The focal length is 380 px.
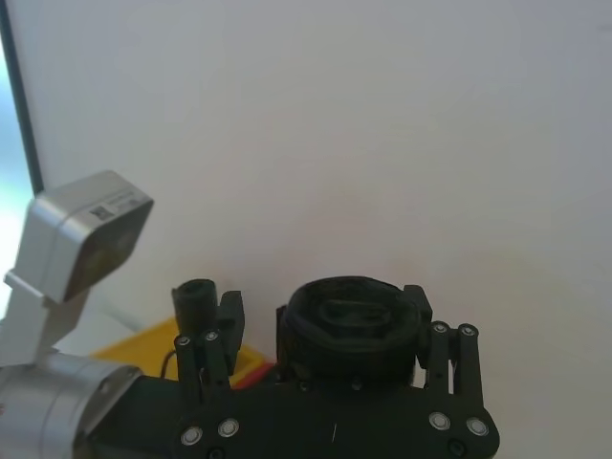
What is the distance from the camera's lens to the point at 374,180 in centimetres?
30.7

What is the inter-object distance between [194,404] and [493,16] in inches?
10.50

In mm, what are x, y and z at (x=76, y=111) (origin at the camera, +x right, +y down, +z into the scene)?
(-369, -189, 596)

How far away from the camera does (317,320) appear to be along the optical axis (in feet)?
0.419

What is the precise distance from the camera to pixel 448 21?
0.246m

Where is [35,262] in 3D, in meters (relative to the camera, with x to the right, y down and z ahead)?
(-0.101, 0.012, 0.138)

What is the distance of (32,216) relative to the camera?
130 millimetres

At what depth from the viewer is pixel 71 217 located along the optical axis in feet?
0.424

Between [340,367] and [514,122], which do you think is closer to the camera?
[340,367]

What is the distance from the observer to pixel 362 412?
0.102 m

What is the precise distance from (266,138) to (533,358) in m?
0.290

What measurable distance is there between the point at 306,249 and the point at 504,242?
0.590ft

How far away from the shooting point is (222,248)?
18.04 inches

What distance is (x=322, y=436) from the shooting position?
0.096 meters

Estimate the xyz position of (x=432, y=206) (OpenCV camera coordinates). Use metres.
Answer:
(0.094, -0.018, 0.282)

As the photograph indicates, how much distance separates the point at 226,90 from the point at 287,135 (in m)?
0.092

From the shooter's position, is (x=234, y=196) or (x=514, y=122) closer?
(x=514, y=122)

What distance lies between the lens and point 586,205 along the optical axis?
223 millimetres

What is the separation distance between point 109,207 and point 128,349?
1.361 ft

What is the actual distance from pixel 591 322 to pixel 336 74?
0.253 meters

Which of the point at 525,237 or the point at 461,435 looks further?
the point at 525,237

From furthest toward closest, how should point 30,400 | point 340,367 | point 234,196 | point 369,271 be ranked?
point 234,196 → point 369,271 → point 30,400 → point 340,367

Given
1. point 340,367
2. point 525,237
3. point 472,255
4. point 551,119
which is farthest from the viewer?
point 472,255
